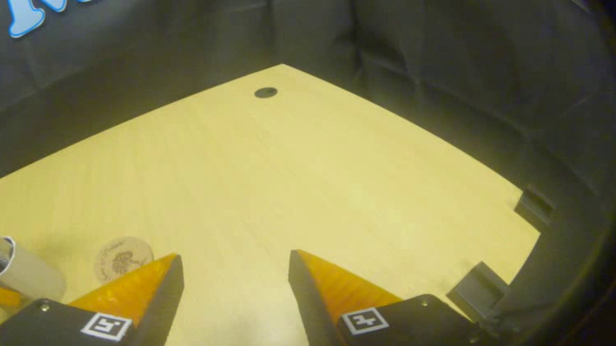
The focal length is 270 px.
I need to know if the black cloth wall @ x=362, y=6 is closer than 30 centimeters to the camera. No
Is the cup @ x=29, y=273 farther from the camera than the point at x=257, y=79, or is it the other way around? the point at x=257, y=79
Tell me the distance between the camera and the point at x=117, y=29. Estimated at 39.4 centimeters.
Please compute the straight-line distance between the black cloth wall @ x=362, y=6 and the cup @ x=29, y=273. Estimated: 92.0 centimeters.
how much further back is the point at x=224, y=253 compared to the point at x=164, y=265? About 17.5 centimeters further away.
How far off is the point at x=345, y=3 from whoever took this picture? Maybe 59.8 centimeters.
